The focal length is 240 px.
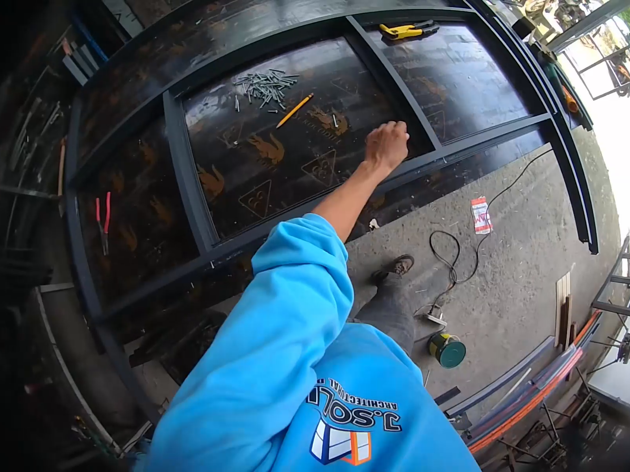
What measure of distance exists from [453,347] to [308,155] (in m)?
1.158

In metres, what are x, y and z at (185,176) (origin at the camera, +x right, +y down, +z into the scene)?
(-0.324, -0.143, 0.523)

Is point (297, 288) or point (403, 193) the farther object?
point (403, 193)

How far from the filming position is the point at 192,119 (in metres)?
0.563

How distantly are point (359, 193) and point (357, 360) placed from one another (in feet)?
0.766

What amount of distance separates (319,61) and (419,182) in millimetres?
435

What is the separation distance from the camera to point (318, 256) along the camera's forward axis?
0.809ft

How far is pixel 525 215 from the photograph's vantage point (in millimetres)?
1217

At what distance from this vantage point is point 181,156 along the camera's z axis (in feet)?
1.736

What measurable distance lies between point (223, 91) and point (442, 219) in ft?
4.115

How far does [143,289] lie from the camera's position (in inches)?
22.77

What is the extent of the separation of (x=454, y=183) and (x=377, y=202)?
0.217 meters

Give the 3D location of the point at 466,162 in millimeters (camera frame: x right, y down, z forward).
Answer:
(396, -197, 525)

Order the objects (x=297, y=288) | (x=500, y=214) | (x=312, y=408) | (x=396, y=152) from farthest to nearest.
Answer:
(x=500, y=214), (x=396, y=152), (x=297, y=288), (x=312, y=408)

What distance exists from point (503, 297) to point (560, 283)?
72.9cm

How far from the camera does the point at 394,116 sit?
0.537m

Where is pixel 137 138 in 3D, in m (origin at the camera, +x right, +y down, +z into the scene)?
(-0.582, -0.302, 0.573)

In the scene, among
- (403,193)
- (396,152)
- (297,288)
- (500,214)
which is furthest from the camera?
(500,214)

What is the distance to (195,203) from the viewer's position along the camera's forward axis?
0.529 metres

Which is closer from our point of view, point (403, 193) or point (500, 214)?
point (403, 193)

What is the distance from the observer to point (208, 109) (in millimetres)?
562

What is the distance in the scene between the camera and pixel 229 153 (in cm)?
55.6
